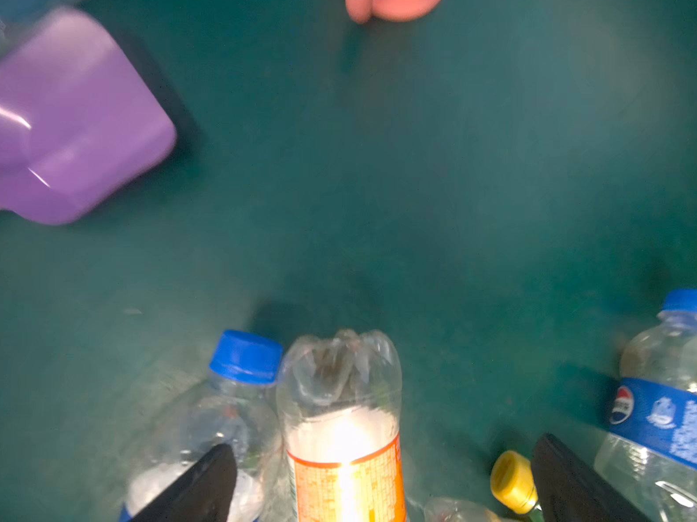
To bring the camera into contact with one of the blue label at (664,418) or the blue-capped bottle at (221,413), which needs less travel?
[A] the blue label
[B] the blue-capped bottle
[B]
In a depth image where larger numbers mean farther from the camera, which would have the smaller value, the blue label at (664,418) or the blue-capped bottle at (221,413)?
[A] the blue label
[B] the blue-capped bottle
[B]
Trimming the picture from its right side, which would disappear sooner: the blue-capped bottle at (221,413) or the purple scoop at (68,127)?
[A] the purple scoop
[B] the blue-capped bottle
[B]
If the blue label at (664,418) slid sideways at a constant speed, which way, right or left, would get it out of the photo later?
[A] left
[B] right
[A]
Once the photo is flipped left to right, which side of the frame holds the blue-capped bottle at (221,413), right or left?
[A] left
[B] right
[B]
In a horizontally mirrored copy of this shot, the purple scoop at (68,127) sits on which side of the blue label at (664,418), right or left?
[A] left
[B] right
[B]
